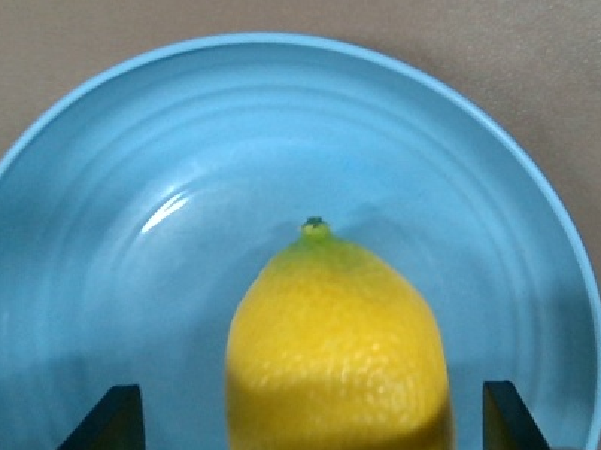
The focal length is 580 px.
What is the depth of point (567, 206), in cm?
18.4
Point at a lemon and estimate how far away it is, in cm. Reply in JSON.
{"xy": [340, 428], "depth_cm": 12.5}
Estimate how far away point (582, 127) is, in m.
0.180
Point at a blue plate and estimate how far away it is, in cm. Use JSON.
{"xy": [118, 234], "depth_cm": 18.1}
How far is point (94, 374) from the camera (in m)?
0.186
